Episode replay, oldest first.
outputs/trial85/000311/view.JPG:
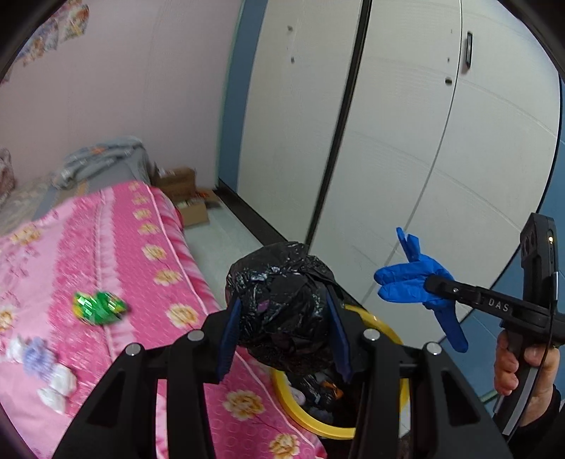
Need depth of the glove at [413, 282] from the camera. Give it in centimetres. About 20.0 cm
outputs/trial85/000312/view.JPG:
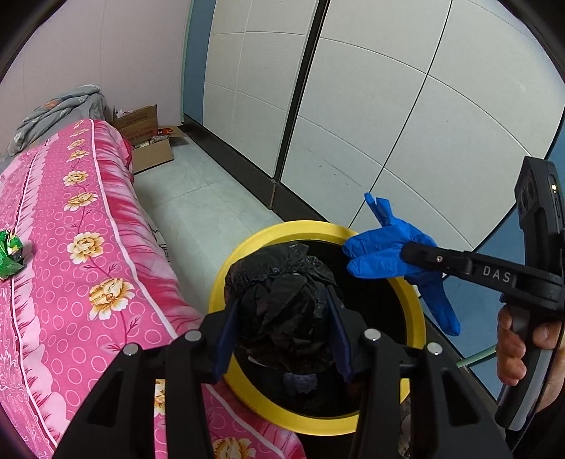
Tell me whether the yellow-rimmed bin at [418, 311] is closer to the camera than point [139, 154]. Yes
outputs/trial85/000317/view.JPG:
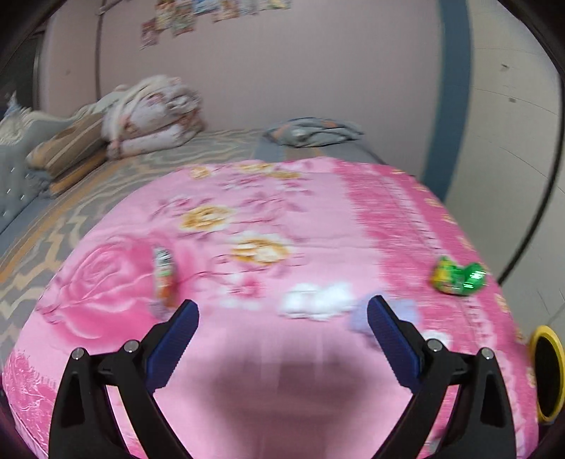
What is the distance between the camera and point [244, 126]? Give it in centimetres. About 145.4 cm
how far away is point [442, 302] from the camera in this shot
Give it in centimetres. About 24.6 cm
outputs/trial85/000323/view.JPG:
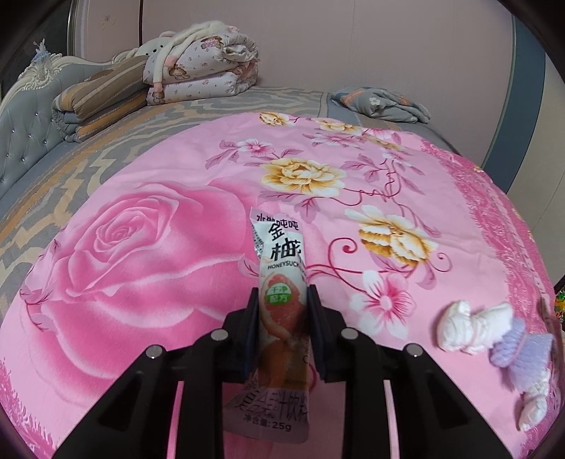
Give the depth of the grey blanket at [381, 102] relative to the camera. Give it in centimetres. About 70.7 cm
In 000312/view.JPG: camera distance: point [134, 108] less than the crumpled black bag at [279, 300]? No
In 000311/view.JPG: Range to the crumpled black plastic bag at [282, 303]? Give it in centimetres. About 9.7 cm
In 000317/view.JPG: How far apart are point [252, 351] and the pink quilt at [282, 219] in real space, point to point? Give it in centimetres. About 24.9 cm
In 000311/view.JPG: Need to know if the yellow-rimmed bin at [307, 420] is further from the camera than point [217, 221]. No
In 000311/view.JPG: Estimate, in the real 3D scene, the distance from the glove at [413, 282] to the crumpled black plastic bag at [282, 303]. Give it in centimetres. About 17.5 cm
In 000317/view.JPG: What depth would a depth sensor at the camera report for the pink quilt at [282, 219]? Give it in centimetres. About 40.0 cm
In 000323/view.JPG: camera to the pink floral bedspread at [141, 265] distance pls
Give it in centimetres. About 15.2 cm
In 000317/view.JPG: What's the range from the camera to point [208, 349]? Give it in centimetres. About 20.6 cm
